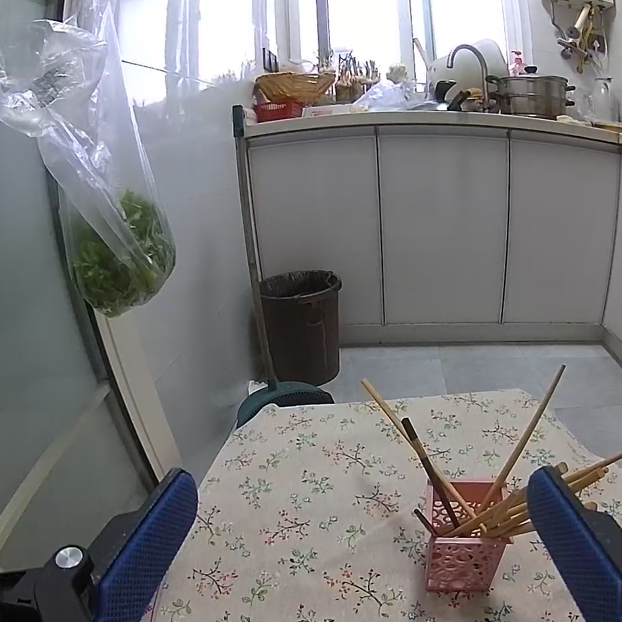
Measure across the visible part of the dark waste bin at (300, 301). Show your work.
Real span ~ 21.2 cm
Opposite edges: (265, 328), (338, 328)
Span in pixels = 338 - 265 = 73 px
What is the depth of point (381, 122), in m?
1.04
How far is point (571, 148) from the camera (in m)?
1.04
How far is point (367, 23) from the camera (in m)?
1.42
